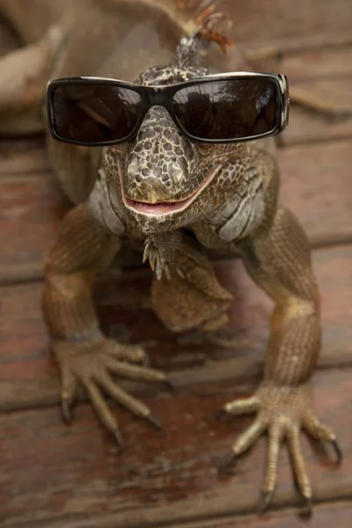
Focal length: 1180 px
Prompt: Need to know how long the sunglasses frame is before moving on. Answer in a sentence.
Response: It's 5.5 inches long.

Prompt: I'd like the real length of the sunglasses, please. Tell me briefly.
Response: 5.5 inches or so.

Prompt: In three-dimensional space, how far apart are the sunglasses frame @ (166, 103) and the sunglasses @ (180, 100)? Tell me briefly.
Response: ~0.3 inches

